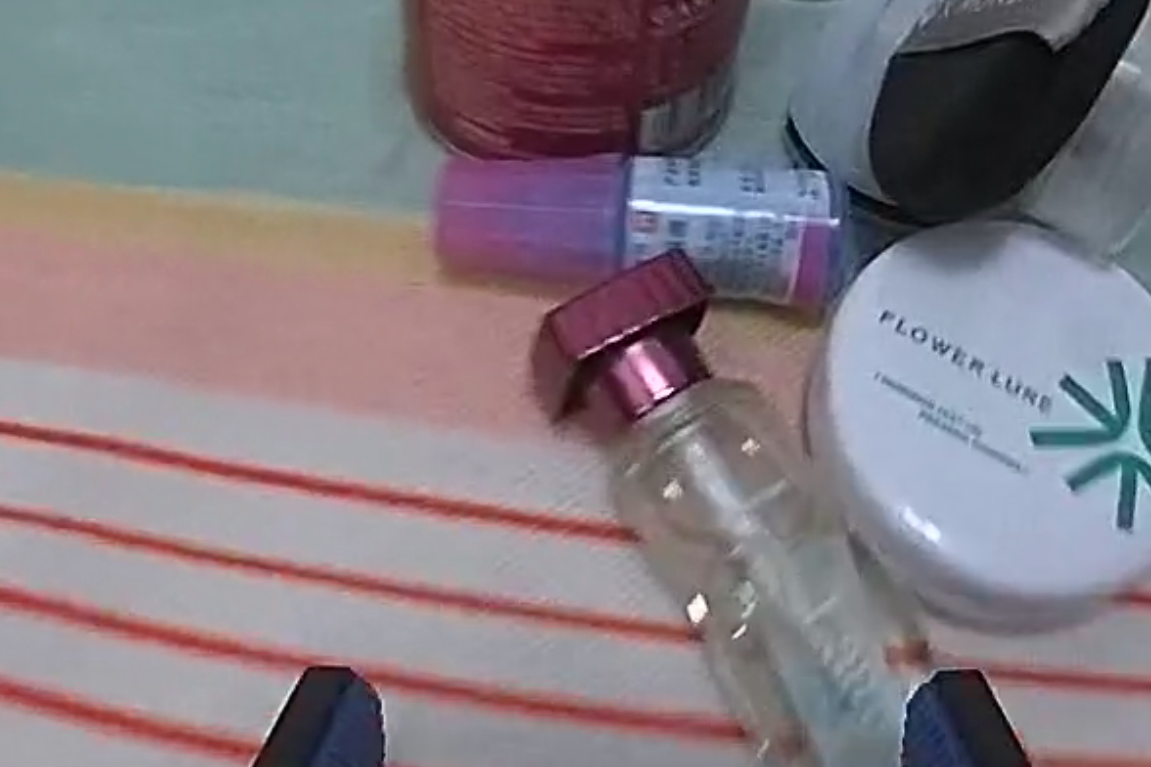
Query: Which of the small purple bottle at (627,218) or the white round compact at (1012,429) would a right-to-left scan of the image pass over second?
Result: The small purple bottle.
Query: Turn the picture a quarter turn counterclockwise: would the white round compact at (1012,429) be above or below the small purple bottle at (627,218)?
Result: Above.
